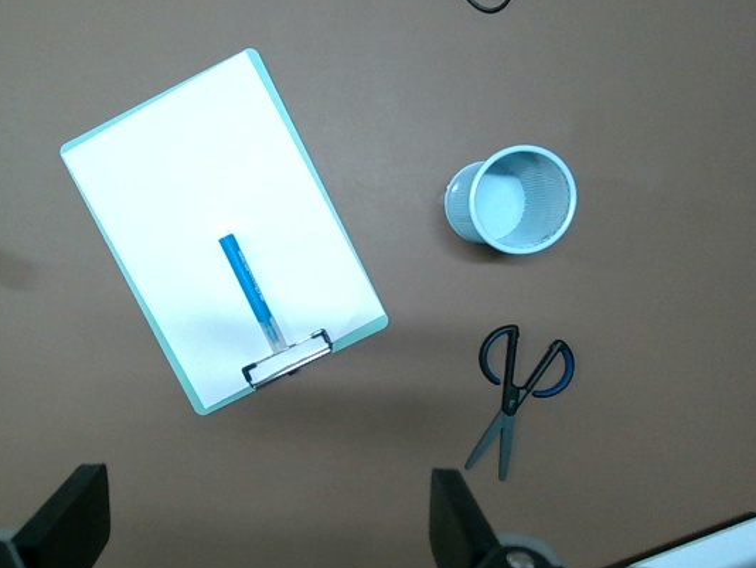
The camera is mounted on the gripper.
### Which way is the blue marker from the hand, and how far along each of the hand's axes (cm)? A rough figure will do.
left 5 centimetres; up 1 centimetre; forward 38 centimetres

### In the end effector frame, what up/down move lines me up with the white clipboard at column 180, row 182 (cm)? A rough figure will do.
up 12 centimetres

### The white clipboard is to the right of the end effector, true? Reply YES or NO.
NO

### What's the forward offset of the white clipboard from the fingertips along the tool axis (cm)? A rough figure will do.
40 centimetres

